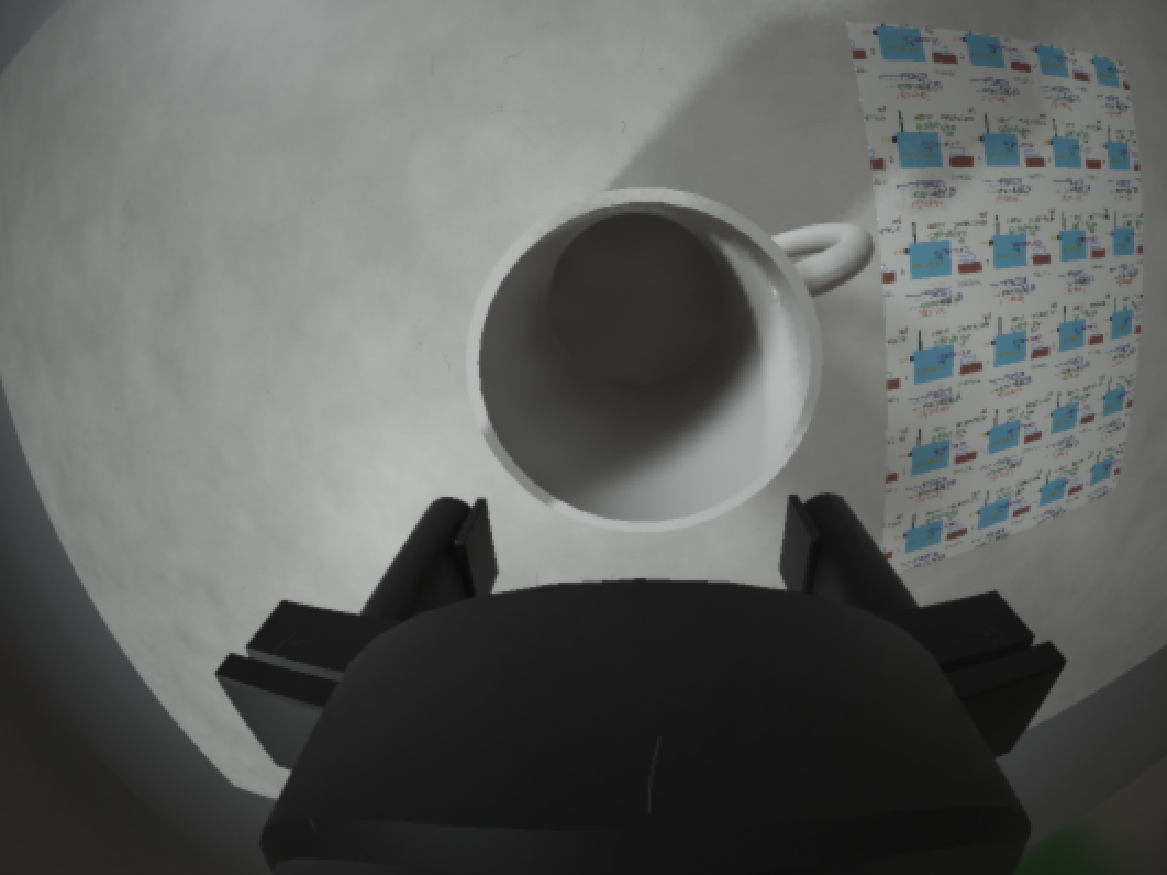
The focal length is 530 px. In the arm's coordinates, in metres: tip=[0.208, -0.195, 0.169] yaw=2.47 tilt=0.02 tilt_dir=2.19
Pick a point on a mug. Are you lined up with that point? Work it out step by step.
Mug: at (653, 355)
Where the gripper would land: (631, 382)
Error right in the image ≈ 0.010 m
Error up in the image ≈ 0.013 m
Image right, in the arm's axes = (cos(yaw), sin(yaw)) = (cos(2.47), sin(2.47)) = (-0.783, 0.622)
Image up, in the arm's axes = (-sin(yaw), cos(yaw)) = (-0.622, -0.783)
Move = error right * image right + error up * image up = 0.010 * (-0.783, 0.622) + 0.013 * (-0.622, -0.783) = (-0.016, -0.004) m
Goal = tip + move = (0.208, -0.195) + (-0.016, -0.004) = (0.192, -0.199) m
Length of the move = sqrt((-0.016)^2 + (-0.004)^2) = 0.016 m
Lined up (within 0.02 m)? 0.016 < 0.02, so yes
